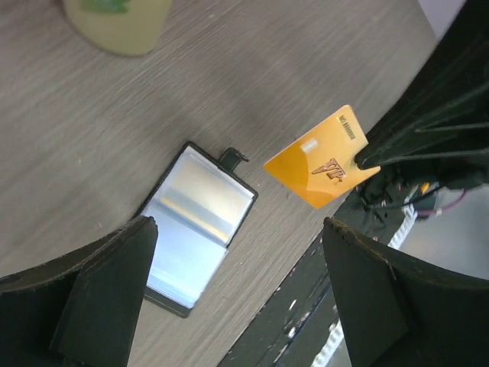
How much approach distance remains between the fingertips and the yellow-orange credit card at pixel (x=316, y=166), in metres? Something like 0.040 m.
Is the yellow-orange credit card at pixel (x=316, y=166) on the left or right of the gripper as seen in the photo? That's right.
